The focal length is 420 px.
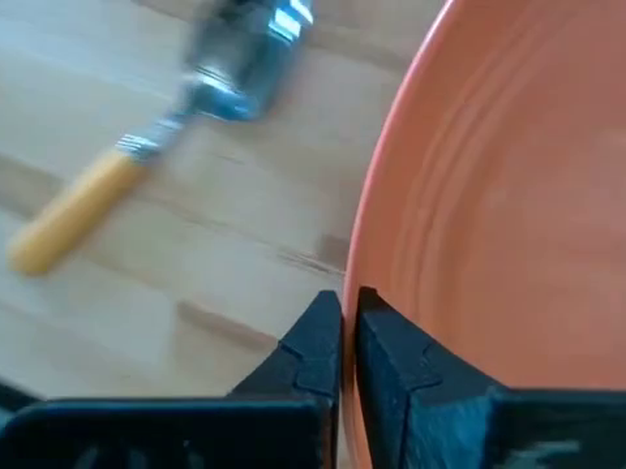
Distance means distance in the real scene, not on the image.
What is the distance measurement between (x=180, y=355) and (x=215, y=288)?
0.044 meters

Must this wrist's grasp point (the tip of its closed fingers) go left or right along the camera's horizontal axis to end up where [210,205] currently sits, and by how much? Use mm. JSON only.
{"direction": "left", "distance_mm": 54}

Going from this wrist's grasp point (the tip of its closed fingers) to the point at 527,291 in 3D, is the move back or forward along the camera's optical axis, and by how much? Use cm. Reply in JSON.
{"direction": "forward", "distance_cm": 3.0}

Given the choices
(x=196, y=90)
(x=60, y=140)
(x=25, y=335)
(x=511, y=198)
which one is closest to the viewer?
(x=511, y=198)

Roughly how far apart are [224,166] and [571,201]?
0.131 m

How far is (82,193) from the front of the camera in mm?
194

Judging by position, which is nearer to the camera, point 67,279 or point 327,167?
point 327,167

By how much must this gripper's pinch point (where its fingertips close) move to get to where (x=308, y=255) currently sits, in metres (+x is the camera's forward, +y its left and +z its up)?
(0.075, 0.010, 0.010)

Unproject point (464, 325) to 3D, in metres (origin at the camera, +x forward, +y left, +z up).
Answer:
(0.133, -0.047, -0.028)

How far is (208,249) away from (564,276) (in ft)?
0.465

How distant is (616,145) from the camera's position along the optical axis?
0.135 m

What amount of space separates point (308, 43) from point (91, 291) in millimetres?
160

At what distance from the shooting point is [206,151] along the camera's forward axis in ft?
0.598

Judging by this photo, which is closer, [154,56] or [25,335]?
[154,56]

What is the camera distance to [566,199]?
0.138 metres

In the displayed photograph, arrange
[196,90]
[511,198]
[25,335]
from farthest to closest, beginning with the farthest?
[25,335], [196,90], [511,198]

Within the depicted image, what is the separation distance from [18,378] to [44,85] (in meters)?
0.169

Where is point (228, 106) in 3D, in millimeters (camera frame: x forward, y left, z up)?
(165, 33, 50)

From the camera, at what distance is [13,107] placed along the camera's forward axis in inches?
7.76

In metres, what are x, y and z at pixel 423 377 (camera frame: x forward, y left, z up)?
(0.064, -0.017, -0.022)

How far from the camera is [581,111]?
0.426 ft

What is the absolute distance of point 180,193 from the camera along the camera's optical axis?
19.0cm

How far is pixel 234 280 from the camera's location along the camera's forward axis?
0.195m

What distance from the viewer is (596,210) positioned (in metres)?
0.139

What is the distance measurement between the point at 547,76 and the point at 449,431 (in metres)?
0.113

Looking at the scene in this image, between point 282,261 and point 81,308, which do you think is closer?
point 282,261

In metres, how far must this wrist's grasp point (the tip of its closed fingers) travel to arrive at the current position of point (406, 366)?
0.043
